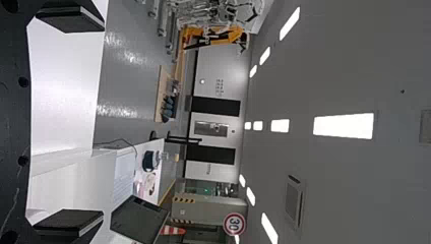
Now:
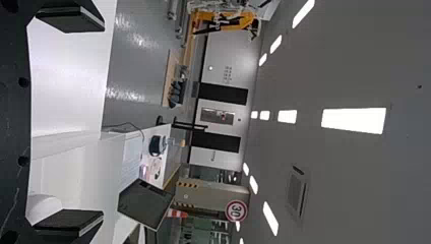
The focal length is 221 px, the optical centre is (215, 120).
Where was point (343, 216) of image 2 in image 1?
[341, 223]
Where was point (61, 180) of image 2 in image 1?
[52, 199]
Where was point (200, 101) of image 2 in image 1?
[193, 114]
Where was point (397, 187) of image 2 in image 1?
[391, 190]
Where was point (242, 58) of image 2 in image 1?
[233, 70]
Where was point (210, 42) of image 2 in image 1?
[201, 56]
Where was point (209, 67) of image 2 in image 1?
[201, 81]
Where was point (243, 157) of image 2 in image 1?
[239, 168]
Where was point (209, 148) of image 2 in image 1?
[205, 162]
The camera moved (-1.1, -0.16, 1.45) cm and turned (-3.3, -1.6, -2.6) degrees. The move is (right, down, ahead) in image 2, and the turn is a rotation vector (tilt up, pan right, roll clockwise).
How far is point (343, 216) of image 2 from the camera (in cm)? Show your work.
In image 1: (341, 223)
Lens distortion: small
Without the rotation = (341, 223) rotated by (3.3, 1.6, 2.6) degrees = (341, 215)
Parallax in x = 341 - 343 = -2 px, too small to triangulate
Depth by eye ≈ 240.9 cm
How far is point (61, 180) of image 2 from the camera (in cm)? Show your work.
In image 1: (52, 199)
Lens distortion: small
Without the rotation = (52, 199) rotated by (3.3, 1.6, 2.6) degrees = (61, 177)
Parallax in y = 177 - 180 = -3 px, too small to triangulate
Depth by eye ≈ 44.0 cm
